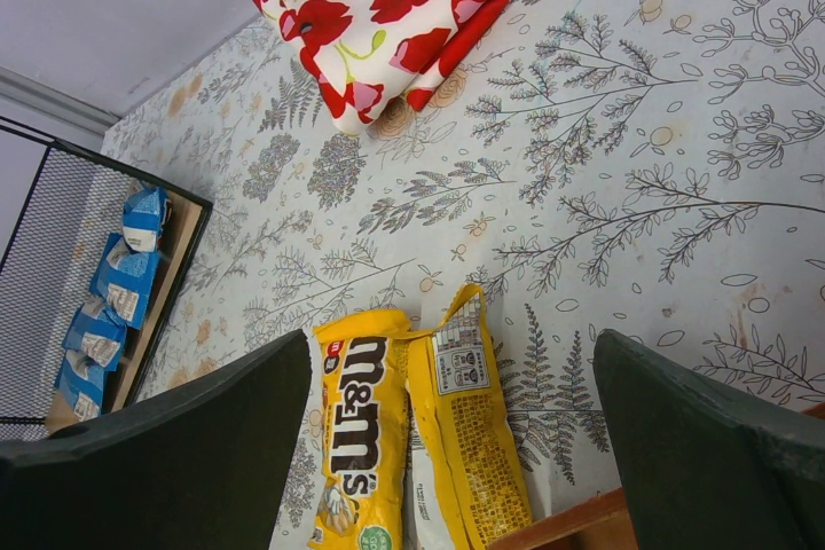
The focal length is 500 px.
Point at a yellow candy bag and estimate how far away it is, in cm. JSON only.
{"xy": [362, 358], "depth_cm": 25.7}
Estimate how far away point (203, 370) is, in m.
0.386
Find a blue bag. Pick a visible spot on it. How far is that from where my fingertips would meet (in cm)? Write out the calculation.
Where the fingertips would meet: pixel (451, 341), depth ≈ 14.9 cm
Blue bag: pixel (96, 331), depth ≈ 43.4 cm
Ahead = object depth - fingertip depth = 43.4 - 14.9 = 28.5 cm
Right of the fingertips ≈ -31.5 cm
Down from the fingertips ≈ 2.7 cm
Total distance = sqrt(ahead^2 + right^2 + down^2) = sqrt(28.5^2 + (-31.5)^2 + 2.7^2) = 42.6 cm
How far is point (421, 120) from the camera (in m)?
0.304
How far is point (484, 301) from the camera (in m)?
0.221
